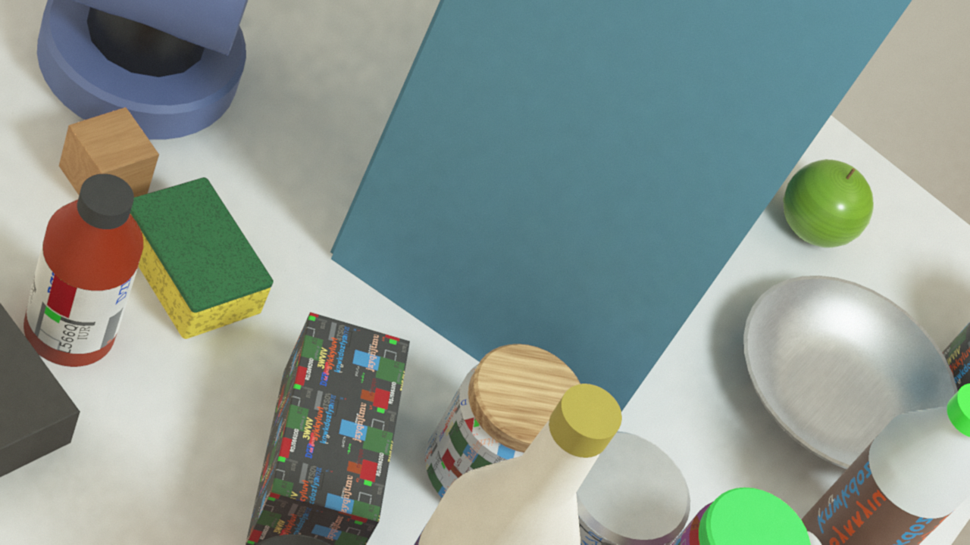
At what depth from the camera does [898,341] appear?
4.519 ft

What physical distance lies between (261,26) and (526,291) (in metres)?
0.323

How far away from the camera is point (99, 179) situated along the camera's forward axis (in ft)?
3.552

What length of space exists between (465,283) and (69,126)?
271mm

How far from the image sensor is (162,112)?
1.265 metres

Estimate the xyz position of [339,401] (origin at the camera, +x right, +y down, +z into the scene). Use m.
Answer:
(-0.086, 0.076, 1.128)

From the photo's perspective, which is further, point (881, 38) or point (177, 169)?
point (177, 169)

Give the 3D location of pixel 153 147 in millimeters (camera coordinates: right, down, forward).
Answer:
(-213, -80, 1230)

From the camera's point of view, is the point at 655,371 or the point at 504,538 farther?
the point at 655,371

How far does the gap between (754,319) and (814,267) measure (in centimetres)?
11.4

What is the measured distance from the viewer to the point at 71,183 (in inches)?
48.98

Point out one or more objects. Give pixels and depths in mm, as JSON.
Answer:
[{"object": "box", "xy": [331, 435], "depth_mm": 1112}, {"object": "bowl", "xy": [840, 363], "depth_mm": 1367}]

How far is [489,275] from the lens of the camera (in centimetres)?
121.1

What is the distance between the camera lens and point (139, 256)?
1111mm

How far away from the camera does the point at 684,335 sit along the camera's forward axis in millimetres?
1340

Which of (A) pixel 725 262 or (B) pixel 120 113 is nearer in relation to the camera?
(A) pixel 725 262

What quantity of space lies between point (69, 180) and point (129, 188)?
6.85 inches

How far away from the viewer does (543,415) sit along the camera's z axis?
113.5 cm
